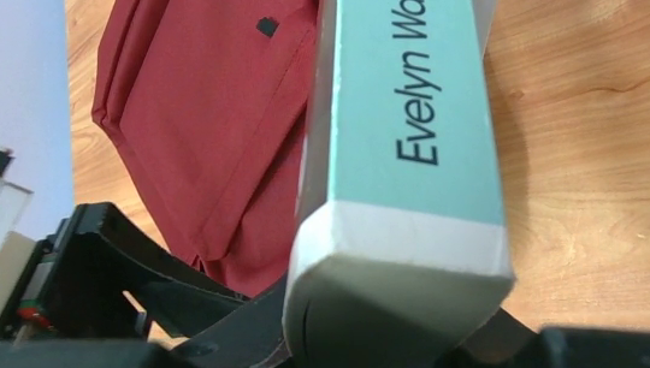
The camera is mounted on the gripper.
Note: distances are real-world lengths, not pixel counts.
Query: distance from pixel (437, 94) to pixel (633, 268)?
Result: 0.235 metres
Query: What's the range from the camera to pixel (633, 268)?
Result: 0.248 metres
Query: farther from camera: pixel (273, 54) or pixel (437, 94)?
Result: pixel (273, 54)
Query: Say which is nearer to the lens: pixel (338, 273) or pixel (548, 82).
Result: pixel (338, 273)
Query: Camera distance of pixel (581, 269)?
Result: 0.267 metres
